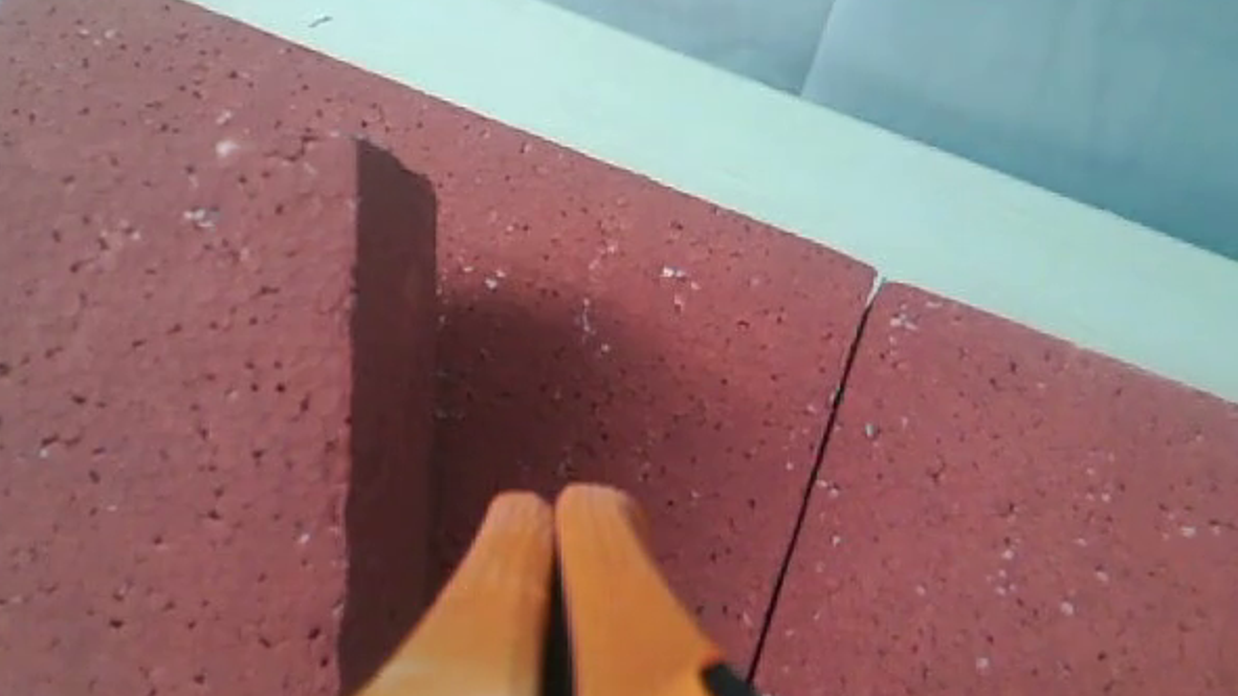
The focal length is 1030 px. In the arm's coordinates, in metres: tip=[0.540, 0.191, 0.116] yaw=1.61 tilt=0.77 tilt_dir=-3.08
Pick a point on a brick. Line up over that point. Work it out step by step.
Brick: pixel (1008, 619)
Spot straight below the gripper: (561, 645)
Error right in the picture ≈ 0.090 m
Error up in the picture ≈ 0.006 m
Picture right, in the arm's axes = (cos(yaw), sin(yaw)) = (cos(1.61), sin(1.61)) = (-0.039, 0.999)
Picture up, in the arm's axes = (-sin(yaw), cos(yaw)) = (-0.999, -0.039)
Move = error right * picture right + error up * picture up = 0.090 * (-0.039, 0.999) + 0.006 * (-0.999, -0.039) = (-0.010, 0.090) m
Goal = tip + move = (0.540, 0.191) + (-0.010, 0.090) = (0.530, 0.281) m
Distance to move = sqrt((-0.010)^2 + 0.090^2) = 0.091 m
Lined up before the move (within 0.02 m)? 0.091 >= 0.02, so no
